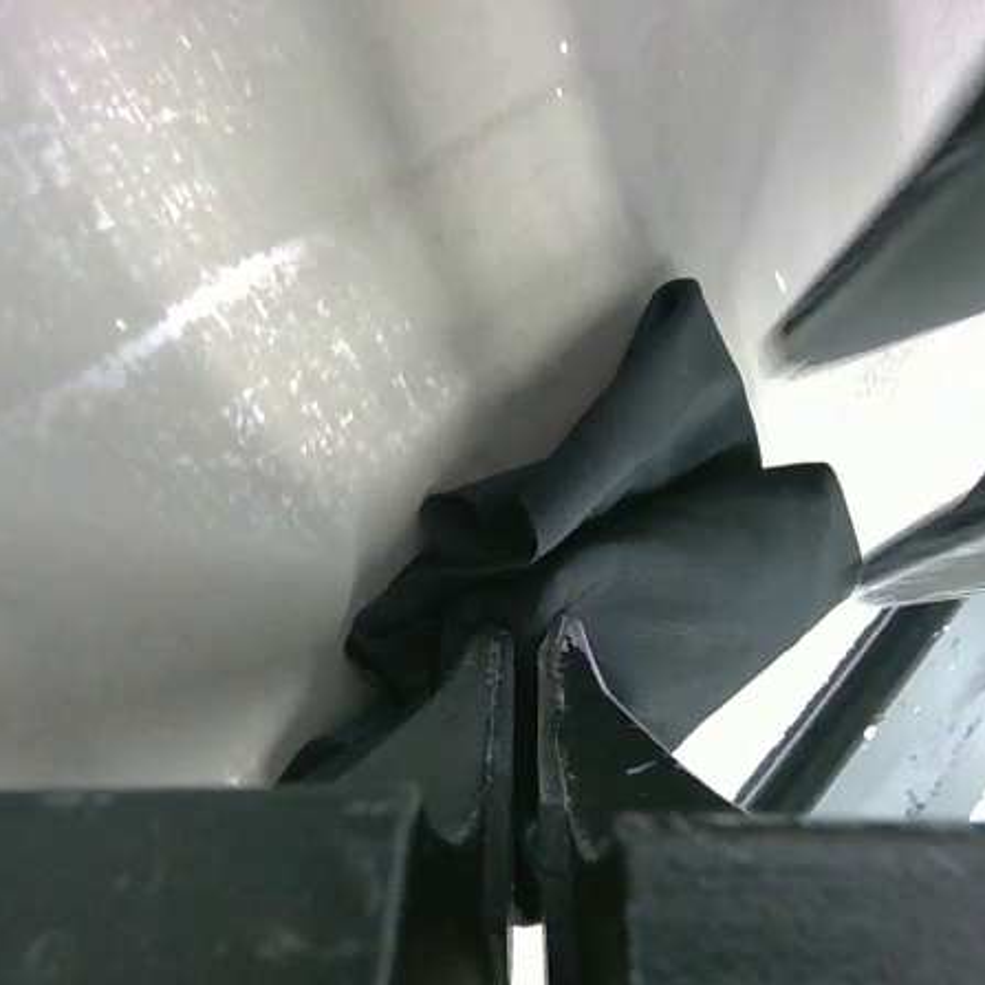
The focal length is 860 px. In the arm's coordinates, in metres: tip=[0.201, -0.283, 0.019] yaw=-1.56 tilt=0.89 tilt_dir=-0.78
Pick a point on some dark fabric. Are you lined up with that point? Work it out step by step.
Dark fabric: pixel (695, 560)
Where the gripper would land if lowered vertically: (493, 624)
Error right in the image: about 0.029 m
Error up in the image: about 0.011 m
Image right, in the arm's axes = (cos(yaw), sin(yaw)) = (cos(-1.56), sin(-1.56)) = (0.011, -1.000)
Image up, in the arm's axes = (-sin(yaw), cos(yaw)) = (1.000, 0.011)
Move = error right * image right + error up * image up = 0.029 * (0.011, -1.000) + 0.011 * (1.000, 0.011) = (0.011, -0.029) m
Target = tip + move = (0.201, -0.283) + (0.011, -0.029) = (0.212, -0.312) m
Distance to move = sqrt(0.011^2 + (-0.029)^2) = 0.031 m
Lined up (within 0.02 m)? 0.031 >= 0.02, so no
